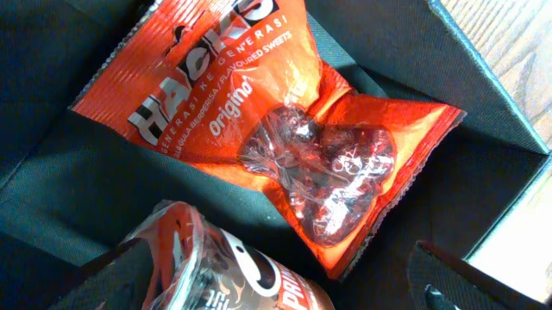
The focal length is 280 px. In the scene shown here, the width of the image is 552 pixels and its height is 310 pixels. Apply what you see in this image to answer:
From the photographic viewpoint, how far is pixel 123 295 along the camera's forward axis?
8.2cm

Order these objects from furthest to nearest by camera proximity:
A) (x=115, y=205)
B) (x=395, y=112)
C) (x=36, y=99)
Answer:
(x=115, y=205) > (x=395, y=112) > (x=36, y=99)

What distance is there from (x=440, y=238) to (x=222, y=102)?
0.12 metres

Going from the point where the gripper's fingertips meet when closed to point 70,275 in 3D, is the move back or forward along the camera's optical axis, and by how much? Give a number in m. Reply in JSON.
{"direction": "back", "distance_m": 0.027}

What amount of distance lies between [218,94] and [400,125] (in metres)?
0.08

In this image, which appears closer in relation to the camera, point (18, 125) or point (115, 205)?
point (18, 125)

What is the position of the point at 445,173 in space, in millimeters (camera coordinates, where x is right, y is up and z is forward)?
(87, -10, 144)

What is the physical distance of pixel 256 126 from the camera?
11.7cm

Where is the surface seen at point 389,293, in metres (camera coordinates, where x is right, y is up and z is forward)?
(0.055, -0.068, 0.136)

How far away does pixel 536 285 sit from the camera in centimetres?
27.1

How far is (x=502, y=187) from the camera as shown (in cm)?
12.1

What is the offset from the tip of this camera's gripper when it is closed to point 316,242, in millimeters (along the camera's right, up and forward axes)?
(20, -10, 43)

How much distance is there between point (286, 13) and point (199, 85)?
0.05 meters

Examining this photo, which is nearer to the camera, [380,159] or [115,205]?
[380,159]

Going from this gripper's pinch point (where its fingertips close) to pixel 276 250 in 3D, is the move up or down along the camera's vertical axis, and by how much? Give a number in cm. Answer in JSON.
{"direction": "down", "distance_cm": 3.0}

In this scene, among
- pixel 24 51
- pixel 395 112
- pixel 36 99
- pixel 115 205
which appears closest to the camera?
pixel 24 51

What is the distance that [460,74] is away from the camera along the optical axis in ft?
0.35

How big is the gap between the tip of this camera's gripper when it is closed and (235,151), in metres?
0.04

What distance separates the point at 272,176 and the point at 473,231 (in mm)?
91

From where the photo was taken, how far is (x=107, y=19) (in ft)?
0.34

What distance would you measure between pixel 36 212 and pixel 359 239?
16.6 cm

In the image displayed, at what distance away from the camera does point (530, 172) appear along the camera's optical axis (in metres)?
0.12

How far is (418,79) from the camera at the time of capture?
0.13 m

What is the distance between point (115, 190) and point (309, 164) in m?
0.11

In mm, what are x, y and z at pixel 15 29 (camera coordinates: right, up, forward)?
(-73, 35, 77)

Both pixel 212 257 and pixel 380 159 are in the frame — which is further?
pixel 380 159

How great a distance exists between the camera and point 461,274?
0.07 meters
